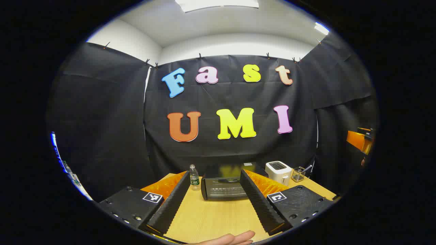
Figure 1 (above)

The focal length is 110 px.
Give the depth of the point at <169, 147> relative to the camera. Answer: 86.5 cm
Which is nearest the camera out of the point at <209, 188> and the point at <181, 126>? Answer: The point at <209, 188>
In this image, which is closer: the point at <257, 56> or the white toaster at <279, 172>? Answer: The white toaster at <279, 172>
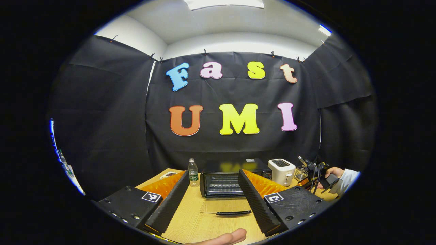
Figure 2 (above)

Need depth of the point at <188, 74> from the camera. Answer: 92.6 cm
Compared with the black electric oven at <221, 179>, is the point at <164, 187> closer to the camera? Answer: Yep
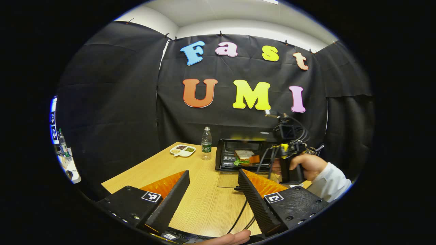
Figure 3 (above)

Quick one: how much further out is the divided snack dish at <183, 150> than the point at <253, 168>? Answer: 19.1 cm
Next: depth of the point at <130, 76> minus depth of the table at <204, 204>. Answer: 30.3 cm
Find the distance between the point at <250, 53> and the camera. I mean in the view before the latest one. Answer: 90.6 cm
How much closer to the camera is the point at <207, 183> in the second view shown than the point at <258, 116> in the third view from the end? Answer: 44.6 cm
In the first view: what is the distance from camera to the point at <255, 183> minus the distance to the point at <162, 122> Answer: -78.9 cm
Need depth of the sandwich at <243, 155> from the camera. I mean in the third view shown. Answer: 47.4 cm
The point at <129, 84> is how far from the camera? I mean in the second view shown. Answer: 65.5 cm
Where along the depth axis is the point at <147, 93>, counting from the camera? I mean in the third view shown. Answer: 74.2 cm
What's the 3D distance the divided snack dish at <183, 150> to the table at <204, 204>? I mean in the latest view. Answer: 42.8 cm
